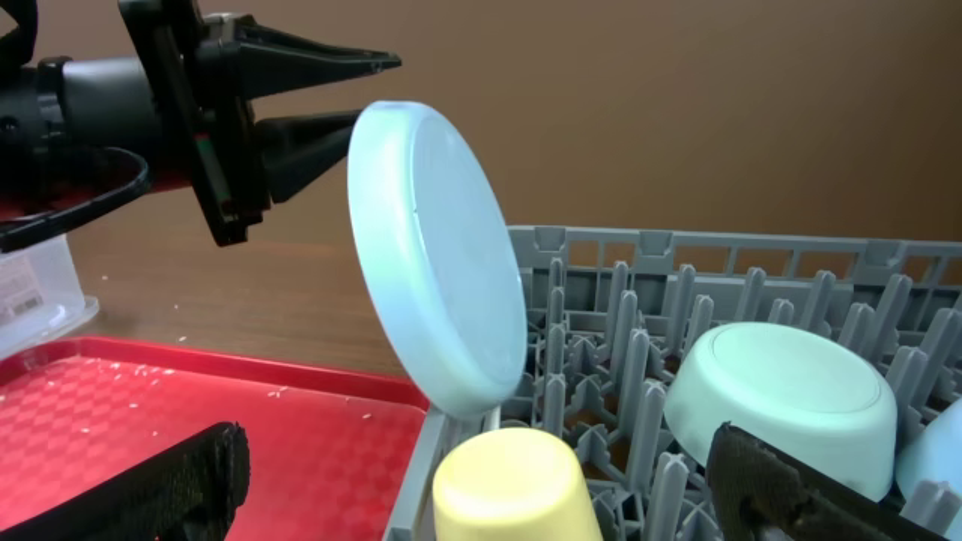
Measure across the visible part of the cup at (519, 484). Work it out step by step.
Actual span ≈ 5.6 cm
Edge pixels: (433, 484), (585, 484)
Apparent span = 585 - 433 = 152 px
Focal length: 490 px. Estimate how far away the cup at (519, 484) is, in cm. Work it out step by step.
Distance from the camera = focal length * actual span / apparent span = 490 * 5.6 / 152 = 18.1 cm
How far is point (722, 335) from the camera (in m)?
0.296
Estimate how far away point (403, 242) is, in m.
0.196
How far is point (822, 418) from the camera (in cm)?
23.4
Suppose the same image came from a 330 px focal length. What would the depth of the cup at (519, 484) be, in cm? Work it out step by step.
Distance from the camera = focal length * actual span / apparent span = 330 * 5.6 / 152 = 12.2 cm
